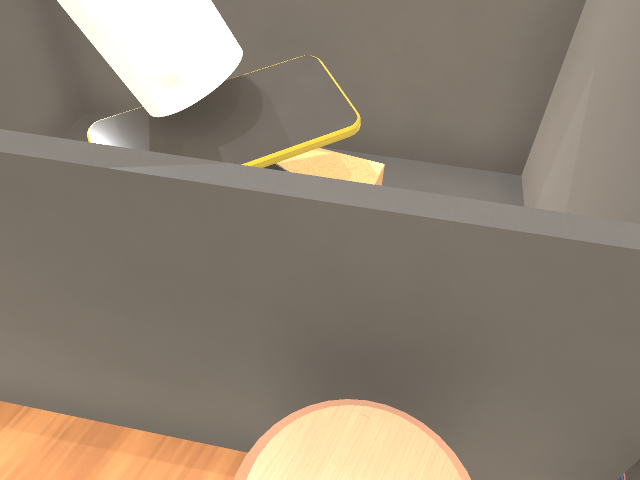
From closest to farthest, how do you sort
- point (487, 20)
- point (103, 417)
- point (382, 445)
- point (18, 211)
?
point (382, 445) < point (18, 211) < point (103, 417) < point (487, 20)

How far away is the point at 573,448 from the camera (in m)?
0.209

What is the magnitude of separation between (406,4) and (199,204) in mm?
257

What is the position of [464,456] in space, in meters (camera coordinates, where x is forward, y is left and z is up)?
(0.230, -0.060, -0.090)

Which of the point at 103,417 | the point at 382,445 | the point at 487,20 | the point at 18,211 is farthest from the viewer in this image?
the point at 487,20

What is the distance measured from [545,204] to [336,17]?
182mm

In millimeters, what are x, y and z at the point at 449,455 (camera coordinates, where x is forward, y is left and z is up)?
(149, -35, -58)

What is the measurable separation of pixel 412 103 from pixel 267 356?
25.6 cm

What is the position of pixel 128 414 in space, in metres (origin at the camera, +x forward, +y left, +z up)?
(0.266, 0.092, -0.084)

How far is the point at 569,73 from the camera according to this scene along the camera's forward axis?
0.340 m

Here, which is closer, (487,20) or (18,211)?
(18,211)

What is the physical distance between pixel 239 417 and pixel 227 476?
0.038m

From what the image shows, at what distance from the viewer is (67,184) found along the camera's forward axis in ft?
0.527

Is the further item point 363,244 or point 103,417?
point 103,417

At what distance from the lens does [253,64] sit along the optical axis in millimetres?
403

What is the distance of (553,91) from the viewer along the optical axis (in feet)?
1.217

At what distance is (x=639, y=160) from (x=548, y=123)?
0.516 ft

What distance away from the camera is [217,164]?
6.12 inches

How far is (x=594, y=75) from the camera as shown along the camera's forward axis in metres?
0.293

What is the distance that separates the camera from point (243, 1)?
1.218 feet

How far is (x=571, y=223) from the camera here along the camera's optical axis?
14.3cm

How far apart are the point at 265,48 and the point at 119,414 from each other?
25.9 cm

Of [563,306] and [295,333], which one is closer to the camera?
[563,306]
